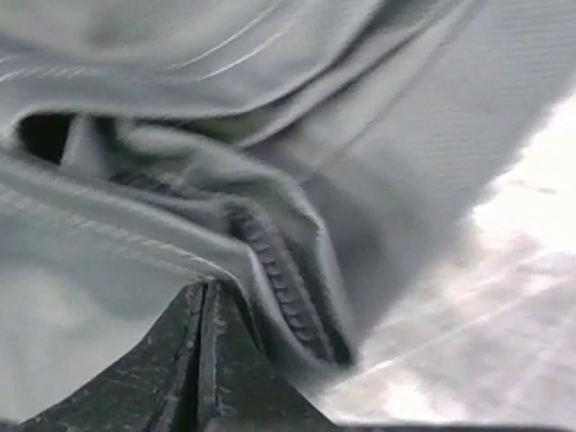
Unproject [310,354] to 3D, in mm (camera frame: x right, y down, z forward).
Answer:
(5, 32, 161)

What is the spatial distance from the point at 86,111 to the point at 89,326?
6.4 cm

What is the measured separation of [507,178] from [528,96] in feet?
0.06

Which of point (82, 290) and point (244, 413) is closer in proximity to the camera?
point (244, 413)

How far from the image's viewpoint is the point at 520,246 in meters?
0.16

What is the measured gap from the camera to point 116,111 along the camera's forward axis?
0.14m

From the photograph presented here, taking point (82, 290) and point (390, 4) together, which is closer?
point (390, 4)

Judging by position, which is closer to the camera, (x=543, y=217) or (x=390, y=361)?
(x=543, y=217)

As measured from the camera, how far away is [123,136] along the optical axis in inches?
5.81

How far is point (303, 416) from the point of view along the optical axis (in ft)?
0.27

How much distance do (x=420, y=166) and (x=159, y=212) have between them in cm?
5.8

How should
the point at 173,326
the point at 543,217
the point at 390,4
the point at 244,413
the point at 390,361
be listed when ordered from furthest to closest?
the point at 390,361
the point at 543,217
the point at 390,4
the point at 173,326
the point at 244,413

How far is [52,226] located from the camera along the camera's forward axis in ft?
0.54

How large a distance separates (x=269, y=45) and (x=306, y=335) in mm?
64

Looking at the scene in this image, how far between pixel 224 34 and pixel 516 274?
0.09 m

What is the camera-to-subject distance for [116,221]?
0.494 ft

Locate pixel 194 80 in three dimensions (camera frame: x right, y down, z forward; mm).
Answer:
(-20, -28, 145)

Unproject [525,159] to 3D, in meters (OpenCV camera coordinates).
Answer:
(0.052, -0.012, 0.157)

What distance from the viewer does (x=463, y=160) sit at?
0.511ft

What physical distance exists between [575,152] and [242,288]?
0.253ft

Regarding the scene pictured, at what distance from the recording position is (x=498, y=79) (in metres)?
0.15

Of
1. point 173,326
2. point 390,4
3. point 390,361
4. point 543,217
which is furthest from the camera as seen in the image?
point 390,361

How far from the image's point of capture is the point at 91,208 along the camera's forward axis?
0.15 m
